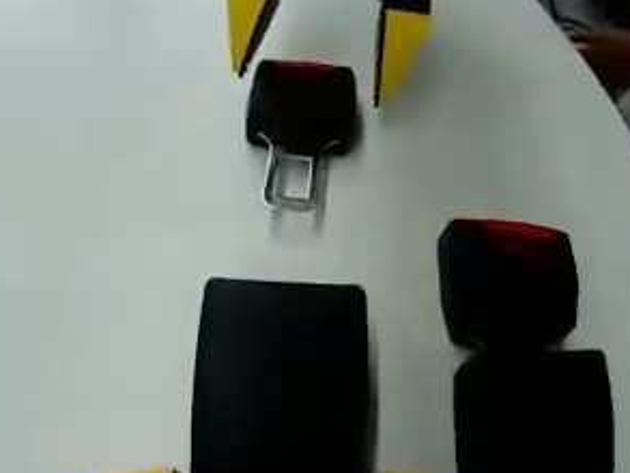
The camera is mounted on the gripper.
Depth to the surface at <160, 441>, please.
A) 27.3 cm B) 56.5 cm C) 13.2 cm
C)
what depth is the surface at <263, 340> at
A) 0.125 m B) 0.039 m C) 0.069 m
A)
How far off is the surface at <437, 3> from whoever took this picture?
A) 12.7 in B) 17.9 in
A)
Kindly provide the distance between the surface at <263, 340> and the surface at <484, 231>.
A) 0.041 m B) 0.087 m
B)
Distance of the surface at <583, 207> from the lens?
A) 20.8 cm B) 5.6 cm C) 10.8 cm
A)
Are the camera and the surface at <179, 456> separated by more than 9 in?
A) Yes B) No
B)
